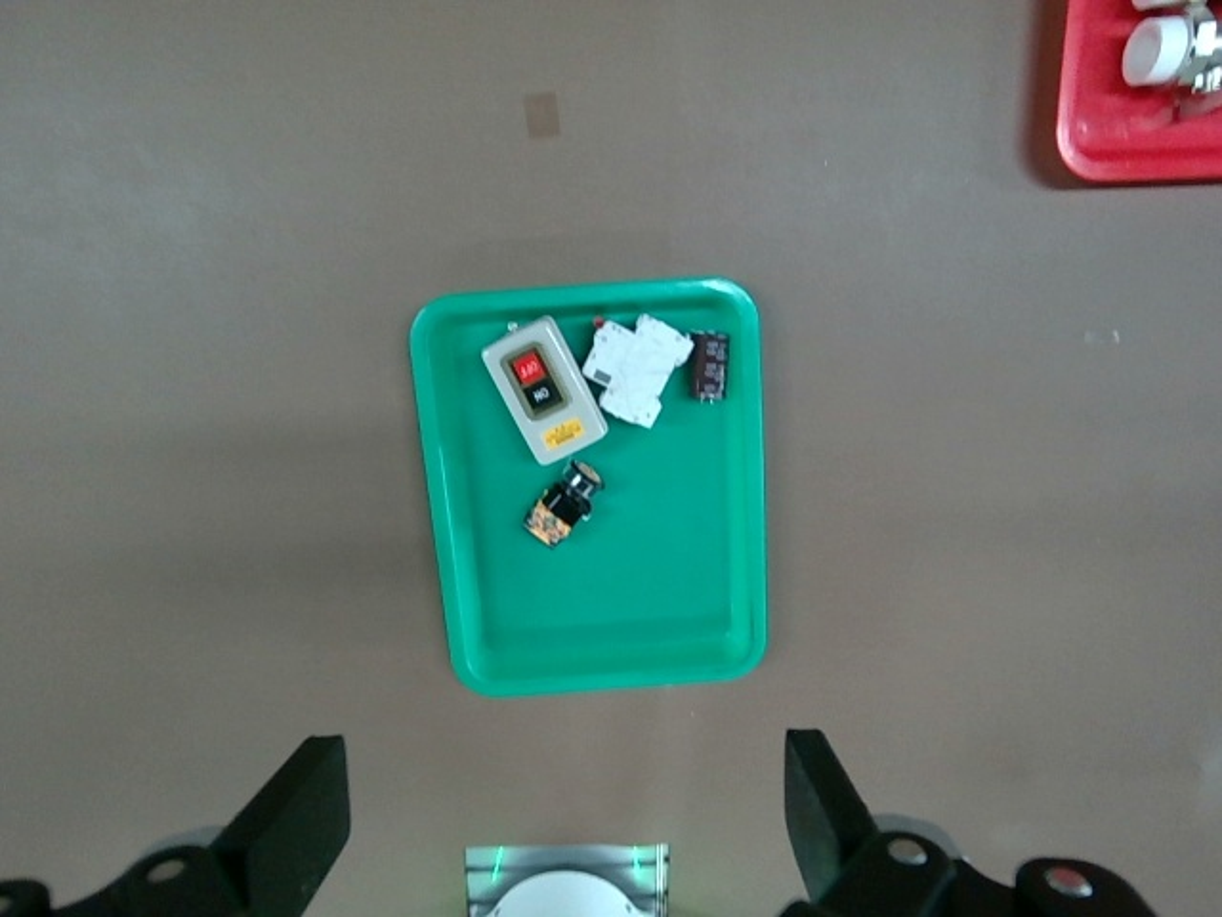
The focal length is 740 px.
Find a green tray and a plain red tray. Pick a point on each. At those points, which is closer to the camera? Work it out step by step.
Green tray: at (652, 597), depth ≈ 63.8 cm
Plain red tray: at (1117, 134), depth ≈ 56.0 cm
Depths: 56.0 < 63.8
Answer: plain red tray
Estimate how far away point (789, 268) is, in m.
0.578
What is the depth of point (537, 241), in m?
0.567
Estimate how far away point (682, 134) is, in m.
0.552
